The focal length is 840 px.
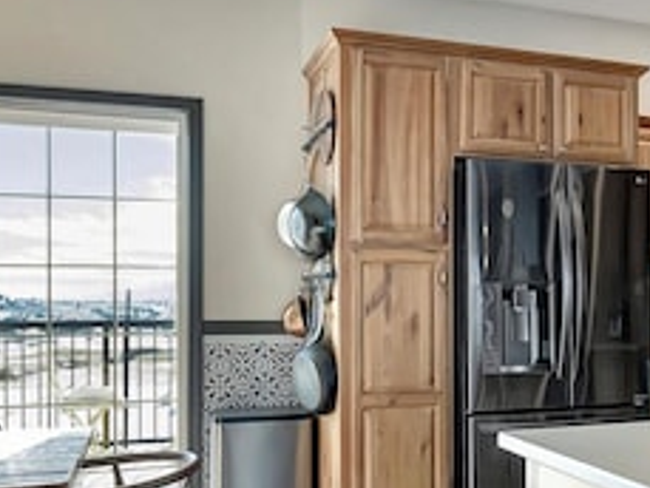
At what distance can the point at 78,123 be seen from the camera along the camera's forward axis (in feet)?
14.9

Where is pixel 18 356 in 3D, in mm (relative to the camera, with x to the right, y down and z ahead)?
(-1531, 592, 4682)

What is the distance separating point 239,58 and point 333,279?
1.35 m

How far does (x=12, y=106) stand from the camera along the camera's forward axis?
4.33 m

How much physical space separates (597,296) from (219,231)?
6.23 ft

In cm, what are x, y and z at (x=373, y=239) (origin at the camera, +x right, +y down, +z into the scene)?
(23, -1, 377)

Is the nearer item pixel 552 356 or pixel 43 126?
pixel 552 356

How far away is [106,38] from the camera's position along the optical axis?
172 inches

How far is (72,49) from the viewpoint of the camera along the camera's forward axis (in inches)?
170

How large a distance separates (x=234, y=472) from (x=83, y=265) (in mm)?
1547

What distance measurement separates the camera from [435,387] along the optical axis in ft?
12.5

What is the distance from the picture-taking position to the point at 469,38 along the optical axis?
469 cm

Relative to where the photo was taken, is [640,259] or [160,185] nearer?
[640,259]

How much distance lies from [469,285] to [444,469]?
2.83 feet

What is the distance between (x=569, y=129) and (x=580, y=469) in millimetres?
2789

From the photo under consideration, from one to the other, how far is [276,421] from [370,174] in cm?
123

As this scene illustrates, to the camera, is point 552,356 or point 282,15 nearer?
point 552,356

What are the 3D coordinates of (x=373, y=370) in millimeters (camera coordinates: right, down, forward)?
(232, 567, 3750)

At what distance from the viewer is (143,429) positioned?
16.4ft

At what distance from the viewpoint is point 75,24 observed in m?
4.34

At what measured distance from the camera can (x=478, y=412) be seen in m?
3.69
